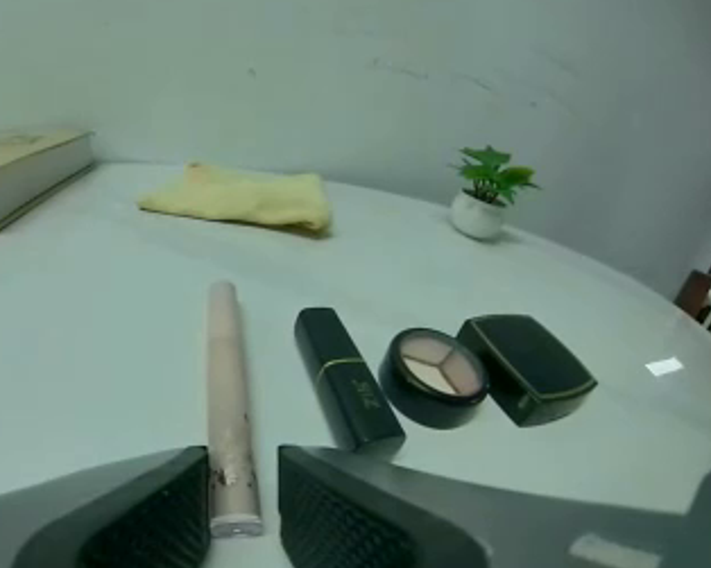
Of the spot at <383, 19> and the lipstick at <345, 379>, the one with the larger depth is the spot at <383, 19>.
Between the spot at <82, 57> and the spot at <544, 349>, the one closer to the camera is the spot at <544, 349>.
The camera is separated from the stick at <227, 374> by 12.4 cm.
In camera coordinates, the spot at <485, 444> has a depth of 14.9 cm.
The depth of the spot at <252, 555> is 8.2 cm.
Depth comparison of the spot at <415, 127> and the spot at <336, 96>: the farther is the spot at <415, 127>.
